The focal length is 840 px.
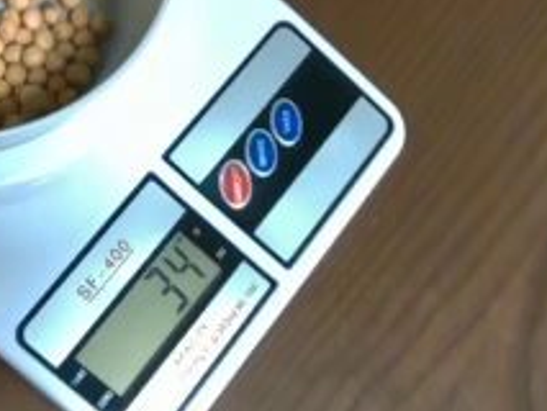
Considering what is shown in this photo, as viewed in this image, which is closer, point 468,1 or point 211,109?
point 211,109

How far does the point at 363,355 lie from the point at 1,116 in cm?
14.6

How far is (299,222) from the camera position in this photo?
0.928 feet

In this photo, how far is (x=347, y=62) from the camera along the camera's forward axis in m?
0.321

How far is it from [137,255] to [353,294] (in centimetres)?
8.1

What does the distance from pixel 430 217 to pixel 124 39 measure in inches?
5.43

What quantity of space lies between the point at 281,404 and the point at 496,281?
0.310 ft

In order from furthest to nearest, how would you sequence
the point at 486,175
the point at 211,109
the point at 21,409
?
the point at 486,175 → the point at 211,109 → the point at 21,409

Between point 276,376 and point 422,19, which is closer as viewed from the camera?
point 276,376

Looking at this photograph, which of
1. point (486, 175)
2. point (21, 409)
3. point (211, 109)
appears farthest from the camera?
point (486, 175)

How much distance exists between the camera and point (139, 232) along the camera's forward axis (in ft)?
0.856

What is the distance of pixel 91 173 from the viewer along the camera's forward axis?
259mm

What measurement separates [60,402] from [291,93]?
12.8cm

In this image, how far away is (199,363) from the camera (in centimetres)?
26.0

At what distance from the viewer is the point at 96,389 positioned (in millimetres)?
246

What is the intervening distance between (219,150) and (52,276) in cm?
6.9

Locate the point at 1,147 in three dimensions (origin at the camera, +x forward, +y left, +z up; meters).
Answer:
(0.221, 0.074, 0.016)

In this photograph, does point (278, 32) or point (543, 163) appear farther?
point (543, 163)

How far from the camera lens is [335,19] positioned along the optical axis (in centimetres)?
32.6

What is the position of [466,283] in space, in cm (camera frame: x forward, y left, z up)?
(31.1, -6.8, -2.9)

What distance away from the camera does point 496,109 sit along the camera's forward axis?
0.335 meters

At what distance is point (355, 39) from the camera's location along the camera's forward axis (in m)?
0.326

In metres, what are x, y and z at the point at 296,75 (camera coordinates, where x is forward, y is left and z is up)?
(0.292, -0.007, 0.044)
